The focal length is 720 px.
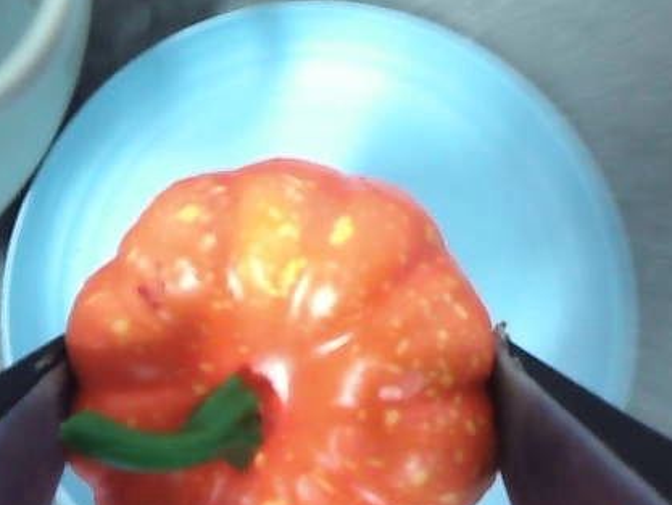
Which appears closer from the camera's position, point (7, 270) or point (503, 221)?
point (7, 270)

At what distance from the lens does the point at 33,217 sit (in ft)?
0.794

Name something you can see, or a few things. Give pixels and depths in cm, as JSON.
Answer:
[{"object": "pumpkin", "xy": [286, 362], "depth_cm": 11.1}, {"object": "plate", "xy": [398, 104], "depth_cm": 26.6}]

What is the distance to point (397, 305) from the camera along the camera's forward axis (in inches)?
4.42

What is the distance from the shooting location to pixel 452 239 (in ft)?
0.868

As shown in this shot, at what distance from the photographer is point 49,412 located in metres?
0.109

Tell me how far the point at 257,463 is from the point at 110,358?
0.090 feet

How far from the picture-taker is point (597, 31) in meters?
0.278

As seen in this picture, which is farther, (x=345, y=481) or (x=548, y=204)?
(x=548, y=204)

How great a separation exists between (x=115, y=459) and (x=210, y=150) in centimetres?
17.8

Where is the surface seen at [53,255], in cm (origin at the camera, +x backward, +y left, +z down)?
(-25.0, 9.9, 0.1)

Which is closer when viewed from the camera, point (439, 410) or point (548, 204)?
point (439, 410)

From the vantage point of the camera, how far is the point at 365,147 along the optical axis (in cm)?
26.8

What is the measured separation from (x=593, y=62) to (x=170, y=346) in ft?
0.731

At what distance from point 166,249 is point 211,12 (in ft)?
0.613

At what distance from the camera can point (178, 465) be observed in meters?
0.102

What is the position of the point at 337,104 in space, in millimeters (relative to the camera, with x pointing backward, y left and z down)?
(-268, -1, -55)

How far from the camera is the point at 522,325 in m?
0.261
